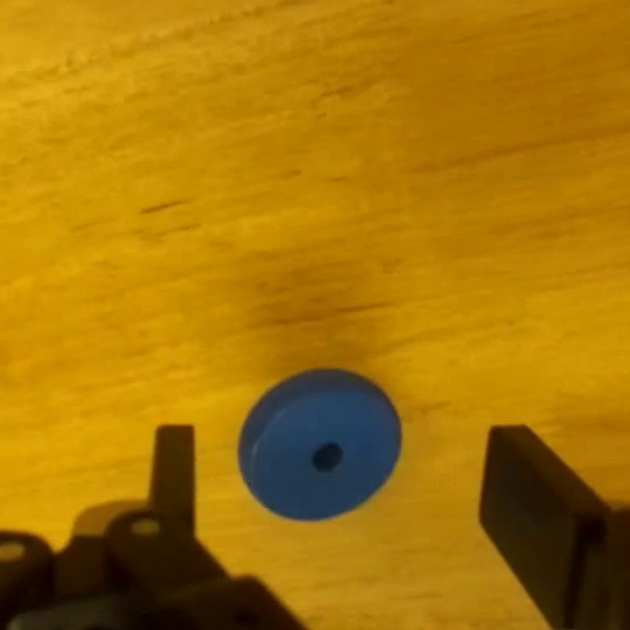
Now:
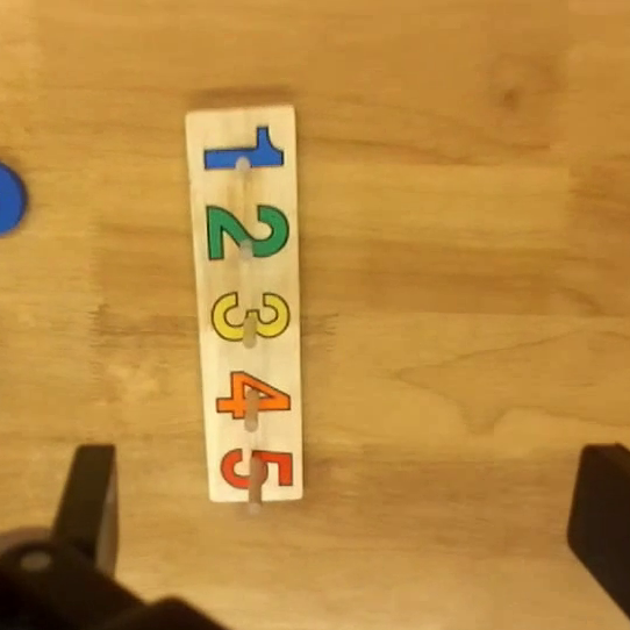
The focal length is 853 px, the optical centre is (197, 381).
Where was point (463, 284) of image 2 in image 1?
out of view
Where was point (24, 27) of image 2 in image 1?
[364, 54]
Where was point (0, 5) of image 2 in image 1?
[307, 21]
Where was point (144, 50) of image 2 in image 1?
out of view
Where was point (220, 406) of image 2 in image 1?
out of view
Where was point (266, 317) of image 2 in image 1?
out of view
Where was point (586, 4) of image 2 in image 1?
out of view
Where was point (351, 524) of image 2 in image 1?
out of view
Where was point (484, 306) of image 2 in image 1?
out of view
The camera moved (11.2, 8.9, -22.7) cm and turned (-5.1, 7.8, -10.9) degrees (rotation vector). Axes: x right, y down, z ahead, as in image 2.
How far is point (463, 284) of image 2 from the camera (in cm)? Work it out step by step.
Same point in image 1: out of view, so can't triangulate
Depth by eye ≈ 44.8 cm
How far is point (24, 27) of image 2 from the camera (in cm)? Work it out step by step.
Same point in image 1: (364, 54)
Lens distortion: small
Corrected for the turn = (364, 54) rotated by (5.1, -7.8, 10.9) degrees = (317, 0)
Shift in x = 317 − 24 = 293 px
Pixels from centre = 317 − 197 = 120 px
Depth = (focal length × move right − pixels from centre × move ahead) / shift = (853 × 11.2 − 120 × (-22.7)) / 293 = (9553.6 − (-2724)) / 293 = 12277.6 / 293 = 41.9 cm
